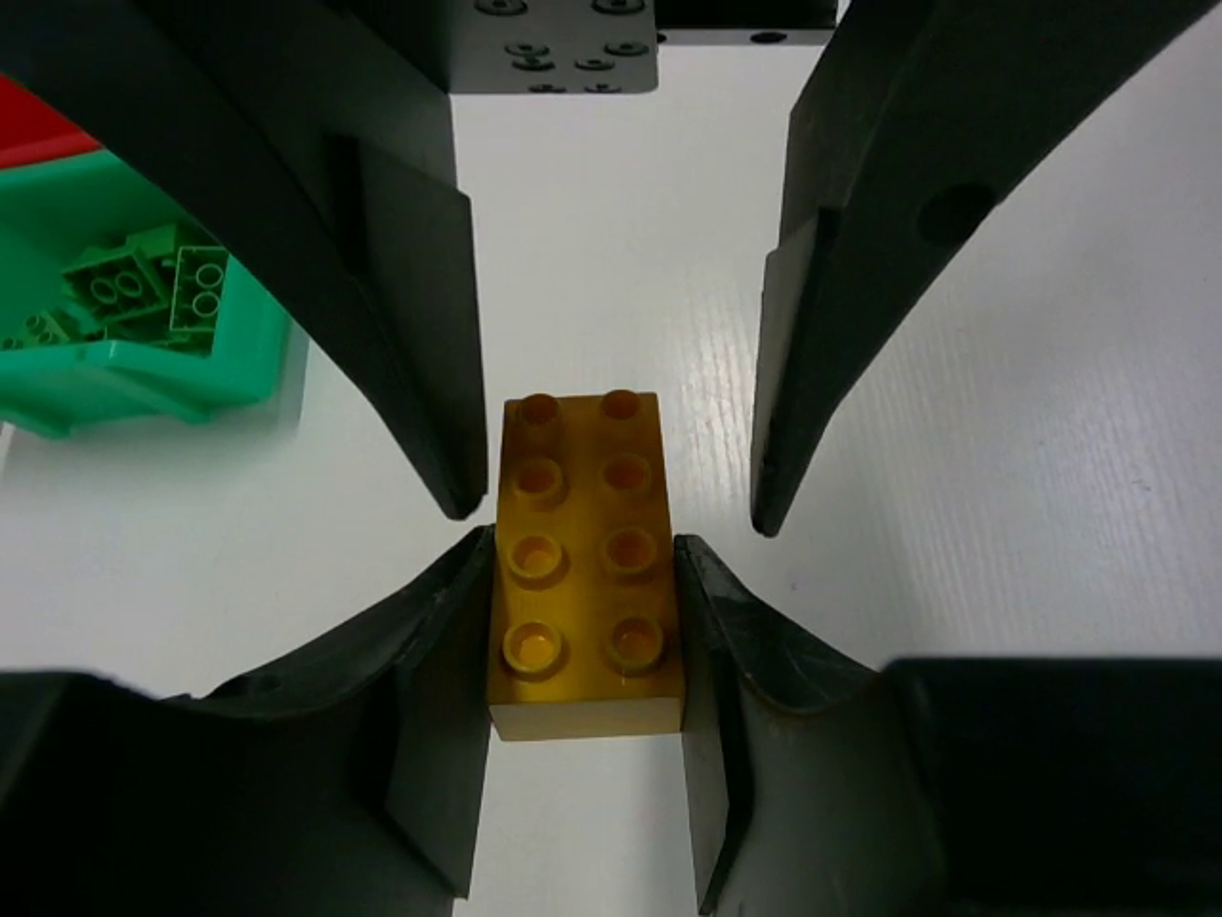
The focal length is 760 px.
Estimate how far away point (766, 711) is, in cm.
6.2
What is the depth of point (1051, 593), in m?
0.271
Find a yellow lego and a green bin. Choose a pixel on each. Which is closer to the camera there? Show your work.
Yellow lego: at (583, 648), depth ≈ 11.6 cm
Green bin: at (65, 205), depth ≈ 40.0 cm
Depths: 11.6 < 40.0
Closer to the camera: yellow lego
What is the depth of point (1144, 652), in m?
0.255
